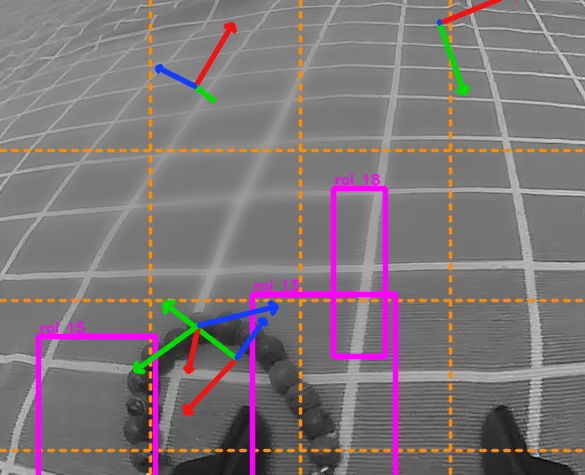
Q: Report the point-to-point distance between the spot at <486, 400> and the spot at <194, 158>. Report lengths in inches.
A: Around 6.1in.
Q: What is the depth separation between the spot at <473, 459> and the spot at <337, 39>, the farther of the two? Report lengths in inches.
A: Around 7.5in.
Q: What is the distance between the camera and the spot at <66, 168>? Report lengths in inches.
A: Around 9.1in.
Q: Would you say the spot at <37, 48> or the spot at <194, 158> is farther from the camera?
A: The spot at <37, 48>.
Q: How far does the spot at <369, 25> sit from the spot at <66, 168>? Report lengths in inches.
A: Around 8.1in.
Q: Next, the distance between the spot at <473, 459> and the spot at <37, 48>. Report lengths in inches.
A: Around 19.7in.
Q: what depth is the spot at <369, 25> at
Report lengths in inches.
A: Around 12.0in.
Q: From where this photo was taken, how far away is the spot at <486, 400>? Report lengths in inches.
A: Around 4.4in.
